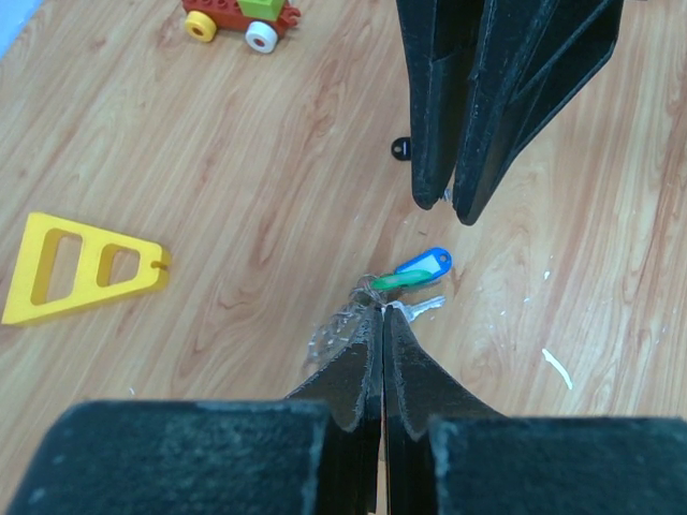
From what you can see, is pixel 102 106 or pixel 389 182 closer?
pixel 389 182

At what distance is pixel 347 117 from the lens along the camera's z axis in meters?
0.422

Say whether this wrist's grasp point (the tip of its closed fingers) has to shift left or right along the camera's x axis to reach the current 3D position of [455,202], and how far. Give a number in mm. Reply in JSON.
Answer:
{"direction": "right", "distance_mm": 22}

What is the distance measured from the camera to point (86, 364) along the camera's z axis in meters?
0.389

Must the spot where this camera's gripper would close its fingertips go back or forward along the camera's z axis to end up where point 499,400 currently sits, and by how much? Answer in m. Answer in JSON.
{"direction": "forward", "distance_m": 0.181}

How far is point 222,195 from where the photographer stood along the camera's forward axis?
41.6 centimetres

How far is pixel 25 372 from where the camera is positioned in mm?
394

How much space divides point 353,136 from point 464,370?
0.726 ft

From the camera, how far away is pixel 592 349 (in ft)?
1.080

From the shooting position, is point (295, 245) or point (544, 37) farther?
point (295, 245)

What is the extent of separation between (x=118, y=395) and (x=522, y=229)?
34.5 centimetres

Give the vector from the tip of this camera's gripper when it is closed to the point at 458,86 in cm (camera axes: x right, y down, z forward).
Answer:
(2.2, -7.1, -0.9)

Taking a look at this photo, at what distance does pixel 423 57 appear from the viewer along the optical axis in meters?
0.128

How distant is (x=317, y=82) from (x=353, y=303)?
215 mm

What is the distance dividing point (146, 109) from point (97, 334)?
0.212m

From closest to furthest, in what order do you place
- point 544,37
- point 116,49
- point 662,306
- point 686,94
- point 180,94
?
point 544,37, point 662,306, point 686,94, point 180,94, point 116,49

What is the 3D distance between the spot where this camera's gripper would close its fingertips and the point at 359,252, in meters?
0.234

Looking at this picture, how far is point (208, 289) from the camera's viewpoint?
39.2 centimetres

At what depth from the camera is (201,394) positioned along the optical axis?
367 millimetres

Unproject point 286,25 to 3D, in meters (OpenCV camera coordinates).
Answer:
(-0.053, -0.219, 0.444)

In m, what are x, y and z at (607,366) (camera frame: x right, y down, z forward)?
(0.195, 0.081, 0.324)

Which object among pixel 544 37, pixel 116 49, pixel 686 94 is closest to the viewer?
pixel 544 37

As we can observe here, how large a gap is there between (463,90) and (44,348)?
1.309ft

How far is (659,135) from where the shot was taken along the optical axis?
14.60 inches

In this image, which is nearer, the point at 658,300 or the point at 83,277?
the point at 658,300

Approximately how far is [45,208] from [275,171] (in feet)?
0.689

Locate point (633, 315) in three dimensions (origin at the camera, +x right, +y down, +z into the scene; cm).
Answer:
(22.1, 4.5, 33.1)
